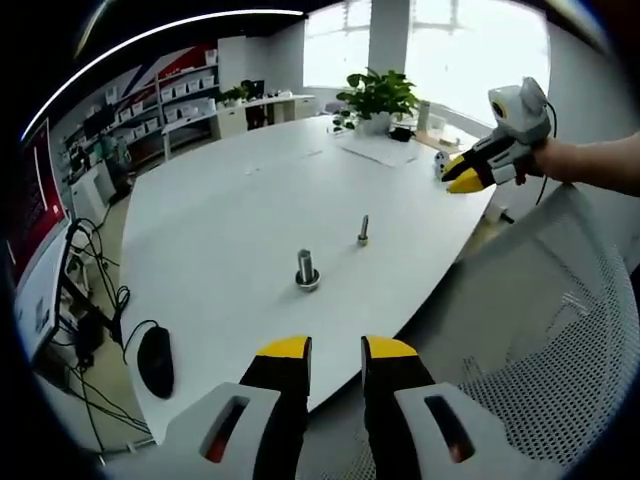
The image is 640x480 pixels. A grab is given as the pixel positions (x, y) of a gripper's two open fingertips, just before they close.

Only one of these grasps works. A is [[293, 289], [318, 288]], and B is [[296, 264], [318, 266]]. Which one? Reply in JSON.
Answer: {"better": "B", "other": "misses"}

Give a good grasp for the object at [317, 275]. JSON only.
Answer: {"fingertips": [[289, 267], [322, 275]]}

